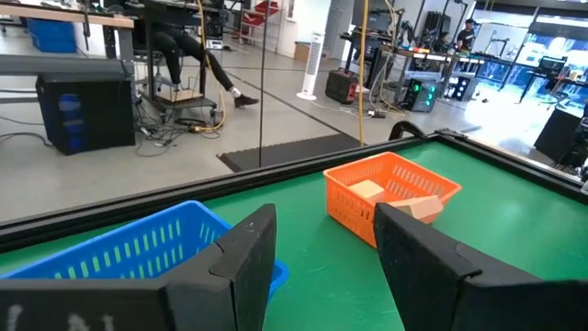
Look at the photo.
**Question:** depth from camera for the point at (366, 307)
**Answer:** approximately 26.1 centimetres

**Question:** what is distance between the point at (470, 237) and the point at (92, 99)
**Answer:** approximately 227.8 centimetres

**Question:** Range to the point at (92, 99)?
**Answer:** approximately 194.2 centimetres

**Question:** Which is nearest the camera out of the point at (469, 153) and the point at (121, 68)?
**Answer:** the point at (469, 153)

